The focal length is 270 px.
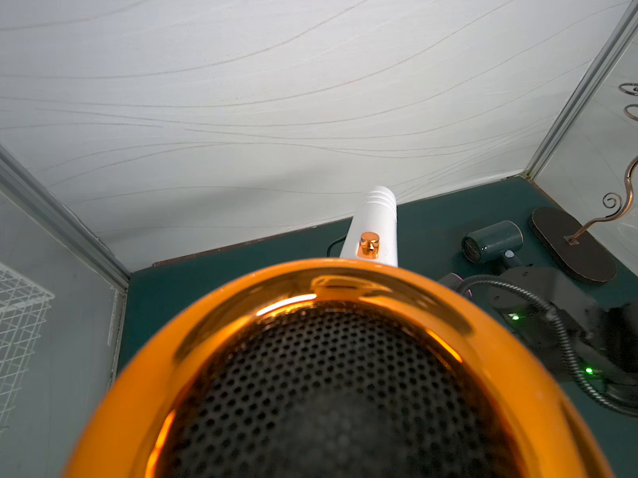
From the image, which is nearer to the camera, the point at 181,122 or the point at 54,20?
the point at 54,20

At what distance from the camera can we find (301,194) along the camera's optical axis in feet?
2.066

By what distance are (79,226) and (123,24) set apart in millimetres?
346

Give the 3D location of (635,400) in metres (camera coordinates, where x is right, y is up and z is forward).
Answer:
(0.273, -0.130, 0.221)

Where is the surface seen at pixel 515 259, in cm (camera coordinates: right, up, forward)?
(43.8, -4.3, 57.5)

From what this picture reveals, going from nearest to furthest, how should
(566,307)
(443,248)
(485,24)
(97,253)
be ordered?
1. (566,307)
2. (485,24)
3. (97,253)
4. (443,248)

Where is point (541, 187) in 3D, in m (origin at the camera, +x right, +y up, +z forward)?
(0.688, 0.151, 0.787)

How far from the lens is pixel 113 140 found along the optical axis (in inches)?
16.79

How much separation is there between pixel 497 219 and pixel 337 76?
1.829 feet

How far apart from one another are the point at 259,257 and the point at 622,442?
73.2 centimetres

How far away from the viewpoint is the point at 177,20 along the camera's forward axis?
0.348m

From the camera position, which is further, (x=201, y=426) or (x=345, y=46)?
(x=345, y=46)

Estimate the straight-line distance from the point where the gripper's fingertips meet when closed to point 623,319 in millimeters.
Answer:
324

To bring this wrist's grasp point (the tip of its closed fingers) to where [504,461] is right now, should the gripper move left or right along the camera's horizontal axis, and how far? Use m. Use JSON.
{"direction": "right", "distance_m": 0.031}

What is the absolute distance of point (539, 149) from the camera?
764 millimetres

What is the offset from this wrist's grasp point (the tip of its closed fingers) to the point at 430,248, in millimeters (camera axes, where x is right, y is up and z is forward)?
(275, 27, 563)

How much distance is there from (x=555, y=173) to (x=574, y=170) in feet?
0.160

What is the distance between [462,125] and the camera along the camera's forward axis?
62.1cm

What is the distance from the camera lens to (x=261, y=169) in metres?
0.550

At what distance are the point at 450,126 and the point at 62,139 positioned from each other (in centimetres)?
72.6

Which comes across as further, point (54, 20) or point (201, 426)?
point (54, 20)

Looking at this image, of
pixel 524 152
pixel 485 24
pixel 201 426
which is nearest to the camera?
pixel 201 426

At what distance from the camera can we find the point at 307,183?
609mm

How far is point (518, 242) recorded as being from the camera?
1.925 feet

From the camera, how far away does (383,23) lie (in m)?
0.421

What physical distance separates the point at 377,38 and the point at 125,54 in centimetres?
36.9

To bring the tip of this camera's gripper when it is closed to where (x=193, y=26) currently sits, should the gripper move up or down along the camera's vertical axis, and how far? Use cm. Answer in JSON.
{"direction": "up", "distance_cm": 31.1}
